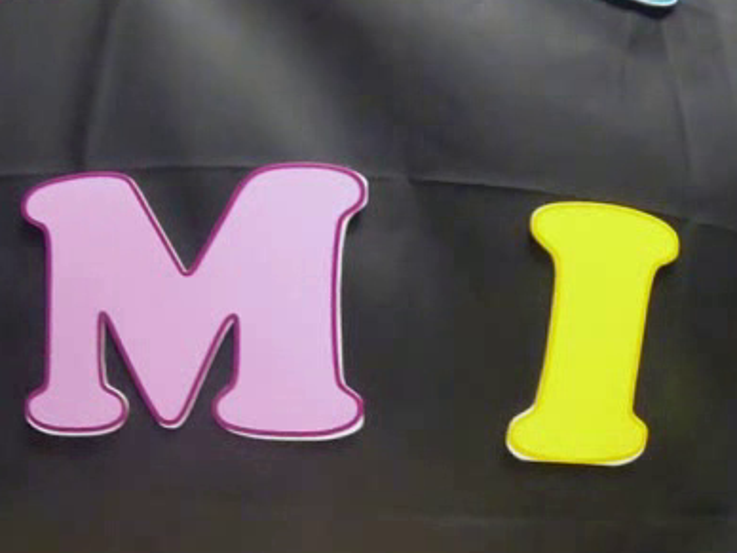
**Question:** how far is point column 171, row 57 from point column 673, row 189 in real life
Give it in millimeters.
**Answer:** around 560 mm

**Question:** how far is point column 61, row 548 from point column 667, row 78 in real life
Give it in millimeters.
**Answer:** around 945 mm

**Question:** how far is point column 435, row 411 from point column 247, row 365 in real life
Give it in millimeters.
**Answer:** around 191 mm

**Question:** In this picture, how far from the camera is point column 435, row 411? Give it in millimeters.
**Answer:** around 581 mm

**Question:** Point column 171, row 57 is how far from the camera? Give it in millimeters.
**Answer:** around 605 mm

**Question:** Which one is deeper in the image, point column 61, row 548 or point column 667, row 78?
**Answer:** point column 667, row 78

